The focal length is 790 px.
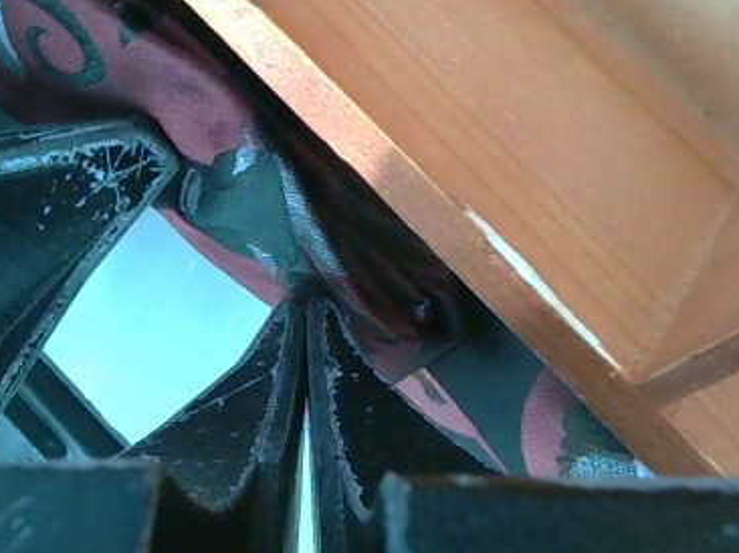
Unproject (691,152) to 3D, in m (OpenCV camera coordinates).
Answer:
(0.039, -0.015, 0.098)

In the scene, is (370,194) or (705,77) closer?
(705,77)

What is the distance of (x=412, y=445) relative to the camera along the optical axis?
0.279ft

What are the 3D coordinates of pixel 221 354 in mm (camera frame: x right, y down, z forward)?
(-40, 21, 213)

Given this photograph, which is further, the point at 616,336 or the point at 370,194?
the point at 370,194

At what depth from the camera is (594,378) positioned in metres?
0.075

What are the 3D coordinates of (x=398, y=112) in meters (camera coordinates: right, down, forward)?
(0.003, -0.016, 0.076)

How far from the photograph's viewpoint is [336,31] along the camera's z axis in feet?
0.254

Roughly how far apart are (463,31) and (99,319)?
190mm

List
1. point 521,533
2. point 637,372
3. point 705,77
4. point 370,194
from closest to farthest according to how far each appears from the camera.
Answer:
point 521,533 → point 637,372 → point 705,77 → point 370,194

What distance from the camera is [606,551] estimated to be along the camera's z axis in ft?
0.109

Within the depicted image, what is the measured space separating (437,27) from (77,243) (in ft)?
0.275

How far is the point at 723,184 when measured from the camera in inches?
3.84

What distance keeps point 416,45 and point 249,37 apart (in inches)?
0.70

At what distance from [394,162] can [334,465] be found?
1.17 inches

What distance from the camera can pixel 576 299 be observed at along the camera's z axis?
7.4cm

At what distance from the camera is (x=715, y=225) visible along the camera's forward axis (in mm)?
92

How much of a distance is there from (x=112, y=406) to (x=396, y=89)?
230 millimetres

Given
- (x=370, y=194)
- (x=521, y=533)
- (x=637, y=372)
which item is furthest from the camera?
(x=370, y=194)

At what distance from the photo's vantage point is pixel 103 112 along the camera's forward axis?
0.136 m

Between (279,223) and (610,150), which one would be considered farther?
(279,223)

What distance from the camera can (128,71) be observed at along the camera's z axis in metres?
0.127

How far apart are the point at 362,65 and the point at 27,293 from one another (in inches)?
3.56
